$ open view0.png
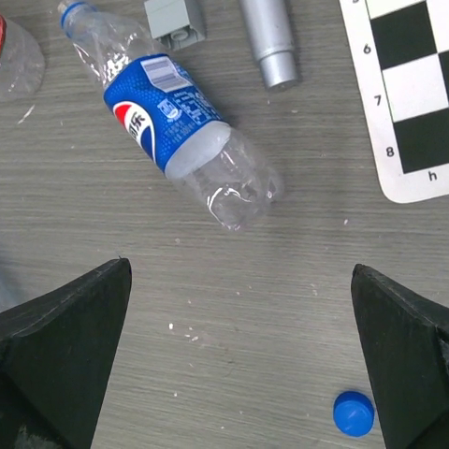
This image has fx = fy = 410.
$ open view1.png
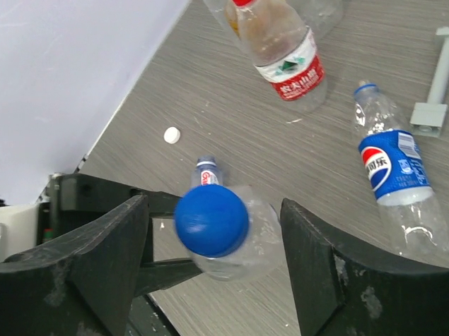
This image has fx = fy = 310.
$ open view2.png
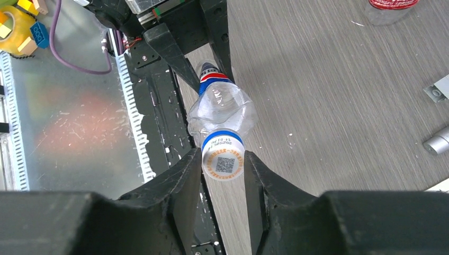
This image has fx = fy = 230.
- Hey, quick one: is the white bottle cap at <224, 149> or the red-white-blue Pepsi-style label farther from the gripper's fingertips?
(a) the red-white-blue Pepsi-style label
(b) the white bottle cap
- a
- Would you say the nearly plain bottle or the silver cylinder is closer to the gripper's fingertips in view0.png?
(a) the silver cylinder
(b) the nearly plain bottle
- b
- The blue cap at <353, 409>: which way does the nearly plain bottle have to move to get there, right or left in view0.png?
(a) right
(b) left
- a
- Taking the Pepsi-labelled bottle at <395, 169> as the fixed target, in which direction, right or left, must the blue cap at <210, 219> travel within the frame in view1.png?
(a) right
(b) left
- a
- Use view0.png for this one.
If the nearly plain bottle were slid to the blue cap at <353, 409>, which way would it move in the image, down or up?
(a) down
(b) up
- a
